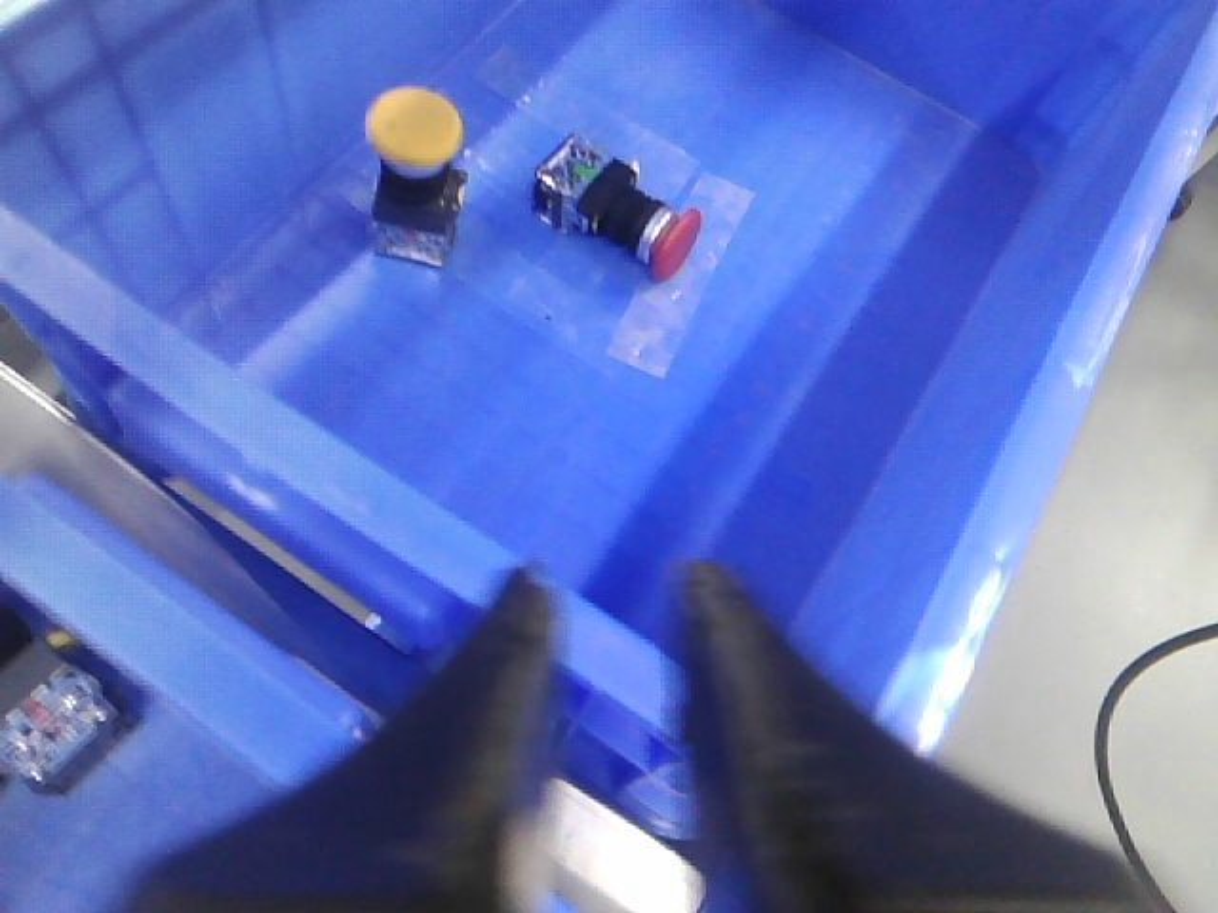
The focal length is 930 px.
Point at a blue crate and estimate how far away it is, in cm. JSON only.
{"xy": [933, 181], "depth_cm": 51.4}
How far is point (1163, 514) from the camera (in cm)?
117.1
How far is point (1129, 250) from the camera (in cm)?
28.8
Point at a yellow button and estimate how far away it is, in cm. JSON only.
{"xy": [415, 132], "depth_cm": 37.7}
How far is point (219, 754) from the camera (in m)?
0.330
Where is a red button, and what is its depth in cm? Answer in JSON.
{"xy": [670, 252], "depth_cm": 44.3}
